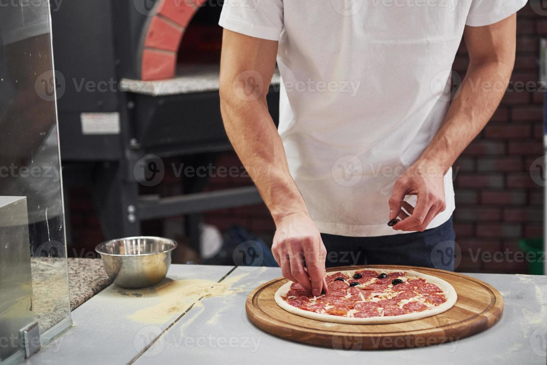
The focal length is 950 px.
How far apart, point to point, are the round wooden pizza board at pixel [391, 335] and pixel [239, 97]? (Unit: feet) Just the number.
1.9
How far off is the raw pizza at pixel [370, 297] from the dark blue jeans at pixel [394, 248]? (Unit: feet) Just the number.
0.7
Not the pixel distance, the real one: how far is the stainless steel bowl at pixel [136, 260] from the pizza dough crust at pixel [374, 320]? (Unit: feet) Just the number.
1.7
Which is the closer of the two, the dark blue jeans or the pizza dough crust?
pizza dough crust
Tell me the distance from the camera to the round wooden pizza board. (Unit: feet) Just the number.
5.2
I want to know how far the stainless steel bowl is from the camera. (Unit: feet) Just the number.
6.1
Can you measure pixel [272, 155] to pixel [301, 42]? (Unit: feet) Just the number.
0.8
Depth reading at the raw pizza? (Unit: feet) Just the number.
5.8
